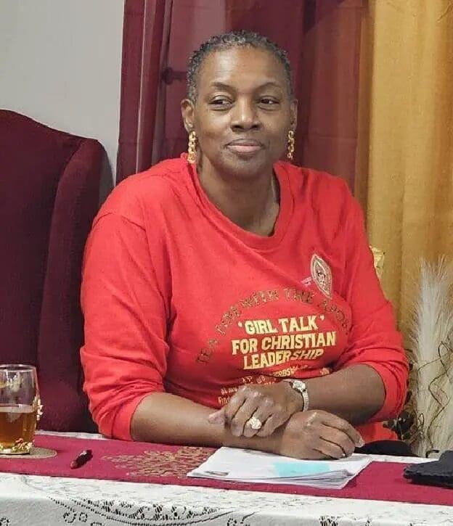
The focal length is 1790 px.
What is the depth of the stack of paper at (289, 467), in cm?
221.9
